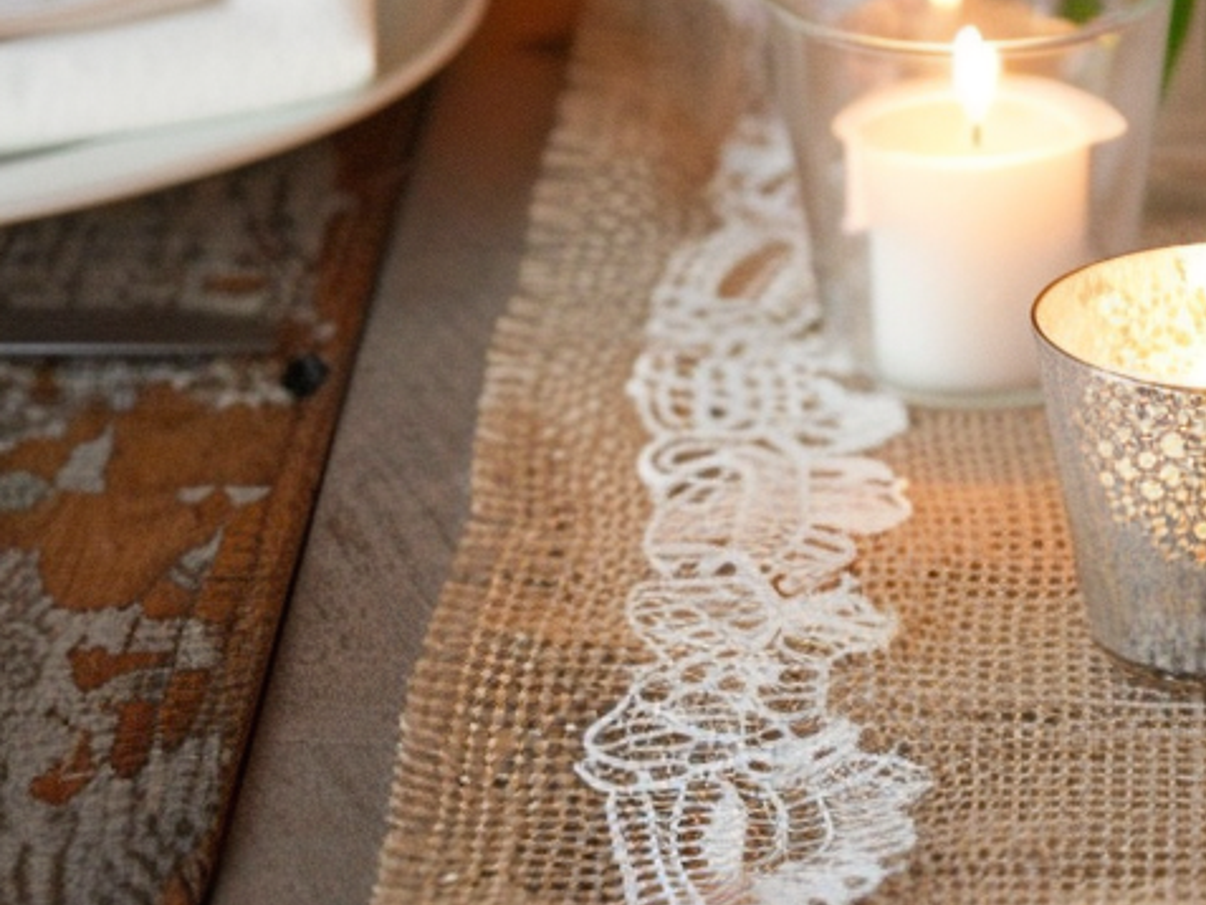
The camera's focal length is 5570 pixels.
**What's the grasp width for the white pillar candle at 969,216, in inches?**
Best guess: 1.8 inches.

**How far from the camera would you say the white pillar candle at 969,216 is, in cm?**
100.7 centimeters from the camera.

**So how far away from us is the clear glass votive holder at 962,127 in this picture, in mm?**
Looks like 1020 millimeters.

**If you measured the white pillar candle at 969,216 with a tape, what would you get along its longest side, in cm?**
around 6.3 centimeters

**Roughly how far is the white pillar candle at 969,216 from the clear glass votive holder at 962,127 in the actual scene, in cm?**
The distance is about 2.1 centimeters.

